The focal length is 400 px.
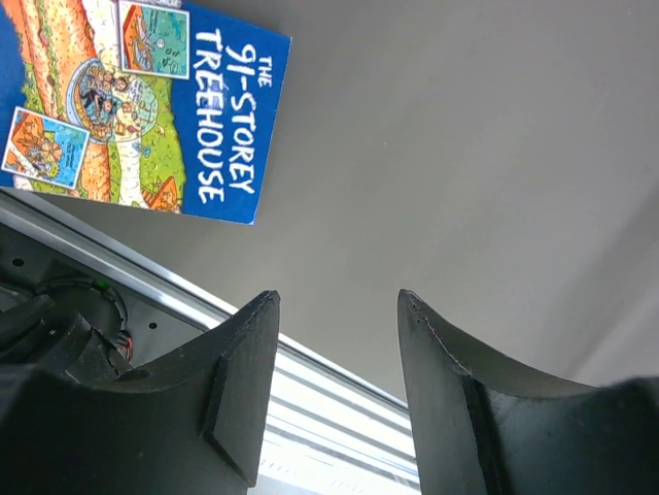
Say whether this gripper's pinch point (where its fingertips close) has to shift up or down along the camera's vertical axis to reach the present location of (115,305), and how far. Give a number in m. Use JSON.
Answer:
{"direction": "down", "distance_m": 0.024}

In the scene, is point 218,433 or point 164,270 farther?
point 164,270

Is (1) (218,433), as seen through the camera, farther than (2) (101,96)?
No

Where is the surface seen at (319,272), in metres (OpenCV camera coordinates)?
(-0.014, 0.022, 0.363)

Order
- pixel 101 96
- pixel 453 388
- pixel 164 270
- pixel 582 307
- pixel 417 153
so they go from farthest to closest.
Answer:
pixel 582 307
pixel 417 153
pixel 164 270
pixel 101 96
pixel 453 388

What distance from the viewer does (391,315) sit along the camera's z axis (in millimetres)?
407

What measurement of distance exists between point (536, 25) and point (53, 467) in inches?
16.61

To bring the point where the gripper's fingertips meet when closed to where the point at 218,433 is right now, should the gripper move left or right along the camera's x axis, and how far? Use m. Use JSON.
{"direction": "left", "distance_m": 0.024}

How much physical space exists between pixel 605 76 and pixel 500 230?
17.6 cm

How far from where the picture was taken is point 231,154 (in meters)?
0.276

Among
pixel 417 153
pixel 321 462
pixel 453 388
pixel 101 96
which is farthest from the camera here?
pixel 321 462

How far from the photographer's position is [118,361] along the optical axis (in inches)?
8.53

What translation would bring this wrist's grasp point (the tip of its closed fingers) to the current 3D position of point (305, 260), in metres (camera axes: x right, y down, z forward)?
(-0.027, -0.008, 0.204)

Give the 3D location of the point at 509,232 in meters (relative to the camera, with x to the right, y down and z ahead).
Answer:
(0.181, -0.016, 0.416)

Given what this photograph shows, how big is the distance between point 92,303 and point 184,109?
144 mm

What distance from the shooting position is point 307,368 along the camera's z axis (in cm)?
39.6

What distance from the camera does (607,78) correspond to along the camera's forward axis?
38.5 cm

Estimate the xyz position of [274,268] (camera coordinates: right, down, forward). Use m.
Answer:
(-0.052, 0.018, 0.347)

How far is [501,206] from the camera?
0.401m

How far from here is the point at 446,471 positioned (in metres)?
0.082

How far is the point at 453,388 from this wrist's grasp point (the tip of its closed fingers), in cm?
7.7

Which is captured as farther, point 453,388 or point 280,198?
point 280,198

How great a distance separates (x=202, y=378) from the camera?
72mm

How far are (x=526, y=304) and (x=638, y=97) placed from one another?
0.798 ft

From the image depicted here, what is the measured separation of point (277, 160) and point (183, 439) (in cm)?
27.2

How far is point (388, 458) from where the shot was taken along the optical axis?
0.483 meters
